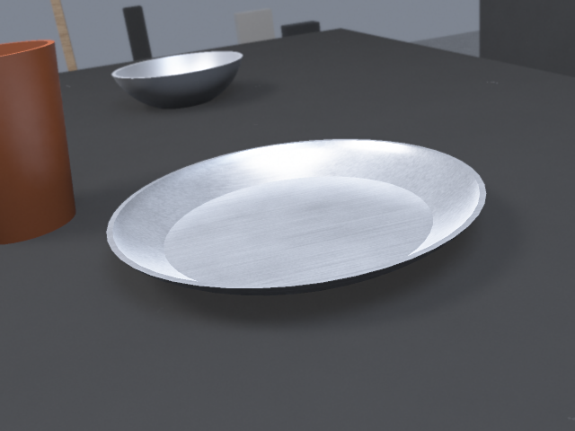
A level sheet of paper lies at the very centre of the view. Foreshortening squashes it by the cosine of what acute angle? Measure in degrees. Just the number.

67

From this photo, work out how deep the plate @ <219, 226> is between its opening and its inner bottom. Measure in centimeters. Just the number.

1.3

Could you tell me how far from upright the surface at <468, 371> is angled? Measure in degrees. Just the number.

90

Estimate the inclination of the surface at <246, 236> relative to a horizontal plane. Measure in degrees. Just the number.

0

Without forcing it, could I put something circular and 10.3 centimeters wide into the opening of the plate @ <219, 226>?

yep

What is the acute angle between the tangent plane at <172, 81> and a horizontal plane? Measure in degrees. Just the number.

67

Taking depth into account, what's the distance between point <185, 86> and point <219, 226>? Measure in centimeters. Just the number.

25.7

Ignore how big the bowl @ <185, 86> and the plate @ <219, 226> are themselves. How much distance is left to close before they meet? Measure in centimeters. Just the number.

18.7

